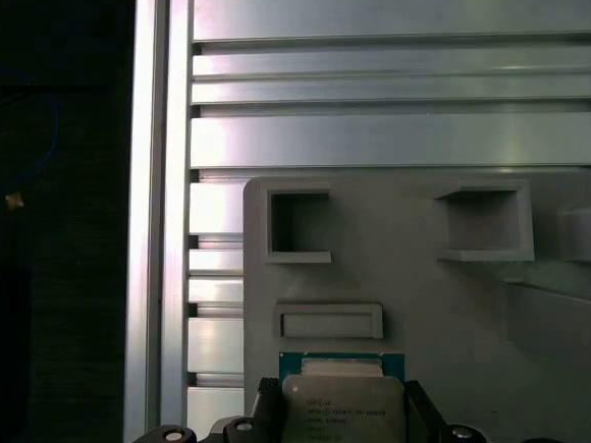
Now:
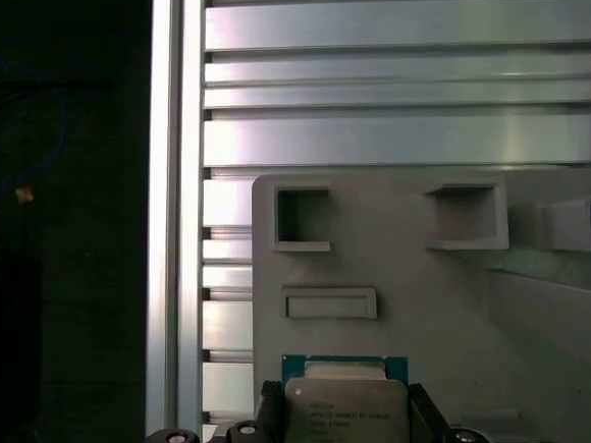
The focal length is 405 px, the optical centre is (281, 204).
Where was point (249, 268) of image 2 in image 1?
[240, 281]
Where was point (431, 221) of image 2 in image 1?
[442, 229]
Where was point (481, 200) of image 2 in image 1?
[501, 205]
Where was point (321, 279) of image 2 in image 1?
[320, 293]
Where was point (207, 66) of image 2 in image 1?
[195, 59]
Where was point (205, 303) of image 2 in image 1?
[191, 320]
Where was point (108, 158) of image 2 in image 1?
[101, 163]
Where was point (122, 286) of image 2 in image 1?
[114, 295]
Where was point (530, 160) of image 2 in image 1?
[551, 161]
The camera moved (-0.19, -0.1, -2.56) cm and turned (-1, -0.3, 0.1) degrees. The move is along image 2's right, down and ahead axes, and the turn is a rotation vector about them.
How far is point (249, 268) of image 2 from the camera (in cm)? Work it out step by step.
Same point in image 1: (240, 281)
Lens distortion: small
With the camera's turn undone = (240, 281) rotated by (1, 0.3, -0.1) degrees = (242, 274)
Disparity in x = 242 − 249 = -7 px, too small to triangulate
Estimated depth ≈ 26.0 cm
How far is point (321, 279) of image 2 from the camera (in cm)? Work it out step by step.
Same point in image 1: (320, 293)
Lens distortion: small
With the camera's turn undone = (320, 293) rotated by (1, 0.3, -0.1) degrees = (322, 286)
Disparity in y = 286 − 279 = 7 px, too small to triangulate
Estimated depth ≈ 25.0 cm
